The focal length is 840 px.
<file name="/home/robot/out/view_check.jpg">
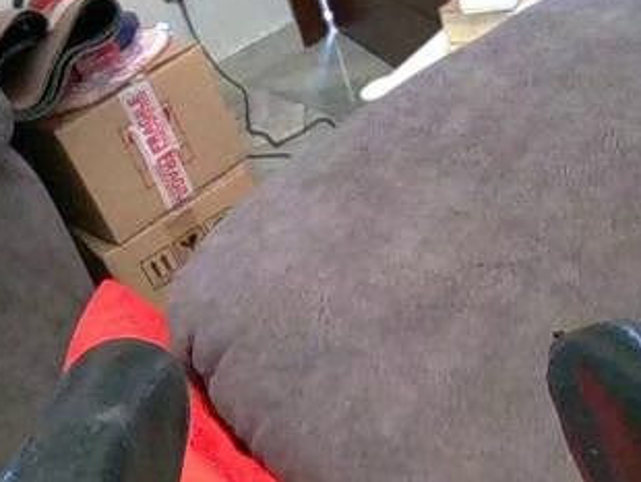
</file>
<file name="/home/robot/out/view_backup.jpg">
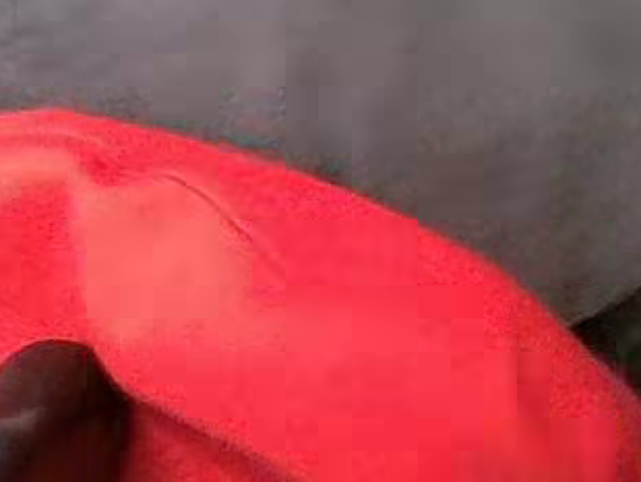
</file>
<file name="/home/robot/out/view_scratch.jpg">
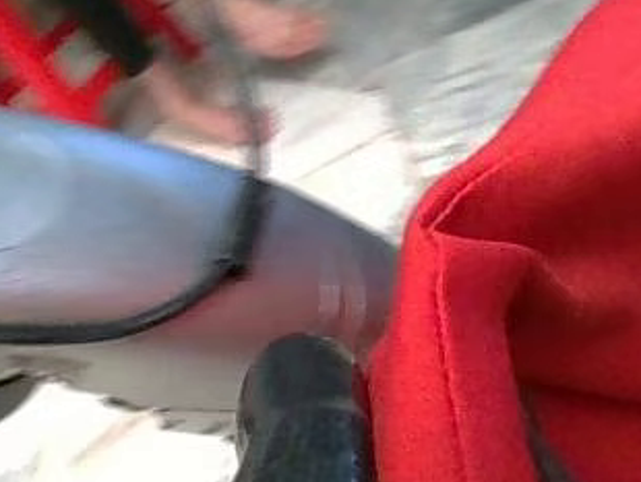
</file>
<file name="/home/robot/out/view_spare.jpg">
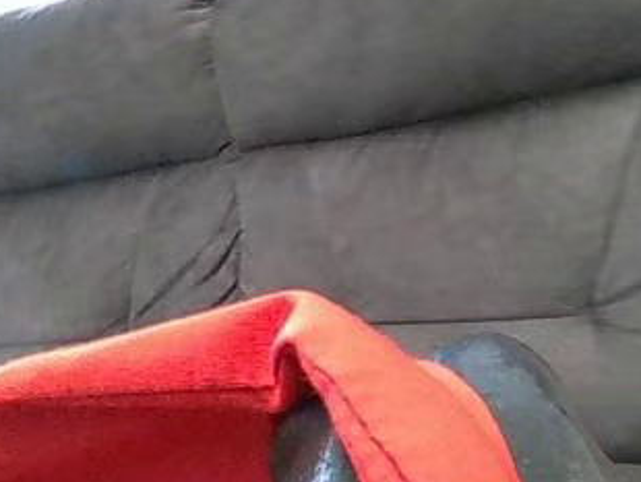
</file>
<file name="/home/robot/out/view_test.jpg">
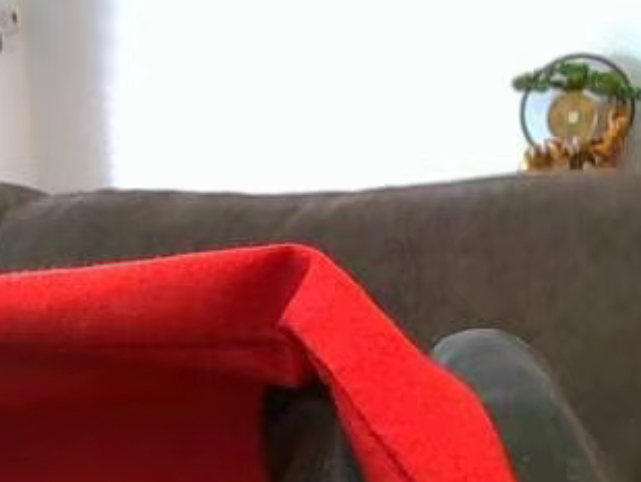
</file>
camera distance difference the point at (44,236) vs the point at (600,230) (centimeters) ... 17.3
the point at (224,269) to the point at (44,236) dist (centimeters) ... 57.8
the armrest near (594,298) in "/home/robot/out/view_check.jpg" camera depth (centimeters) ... 28.7
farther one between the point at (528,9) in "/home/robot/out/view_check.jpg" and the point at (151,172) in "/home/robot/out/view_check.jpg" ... point at (151,172) in "/home/robot/out/view_check.jpg"
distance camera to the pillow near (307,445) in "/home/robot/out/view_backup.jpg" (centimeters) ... 7.7
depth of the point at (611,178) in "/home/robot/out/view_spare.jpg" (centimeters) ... 70.4
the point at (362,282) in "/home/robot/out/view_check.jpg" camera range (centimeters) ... 31.1
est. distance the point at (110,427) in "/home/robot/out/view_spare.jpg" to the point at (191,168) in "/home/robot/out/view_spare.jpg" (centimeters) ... 86.5
